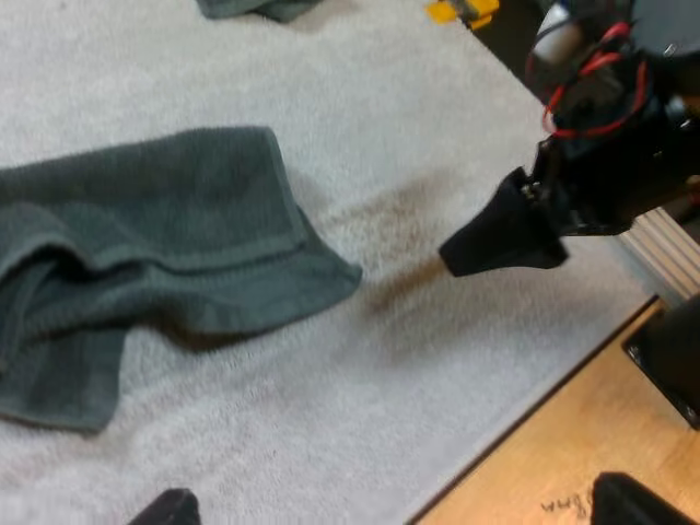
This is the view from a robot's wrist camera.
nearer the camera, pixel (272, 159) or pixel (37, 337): pixel (37, 337)
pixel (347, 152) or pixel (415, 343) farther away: pixel (347, 152)
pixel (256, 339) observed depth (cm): 42.2
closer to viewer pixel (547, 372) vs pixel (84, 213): pixel (84, 213)
